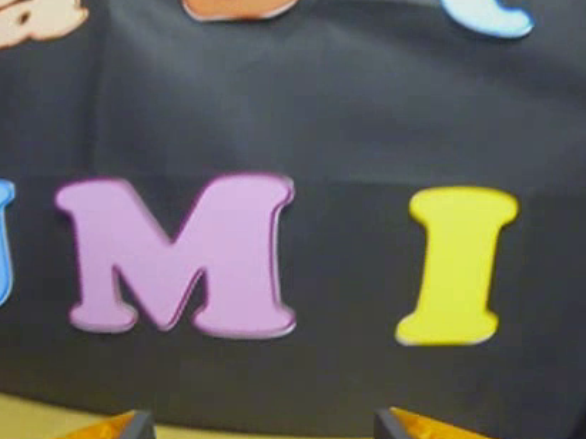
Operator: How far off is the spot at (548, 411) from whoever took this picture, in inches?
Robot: 25.8 inches
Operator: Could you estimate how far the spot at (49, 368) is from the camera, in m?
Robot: 0.670 meters
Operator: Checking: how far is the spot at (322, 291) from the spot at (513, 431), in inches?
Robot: 20.8 inches
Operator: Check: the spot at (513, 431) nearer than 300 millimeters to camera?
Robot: No
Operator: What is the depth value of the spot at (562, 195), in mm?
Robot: 580 millimeters
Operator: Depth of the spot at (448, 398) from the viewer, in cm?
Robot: 65.2 centimeters
